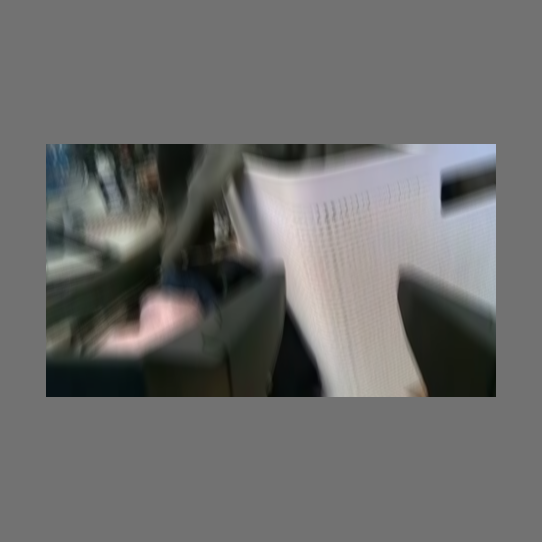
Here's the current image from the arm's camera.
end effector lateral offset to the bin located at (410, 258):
right by 5.5cm
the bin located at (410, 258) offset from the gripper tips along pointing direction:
9.7cm
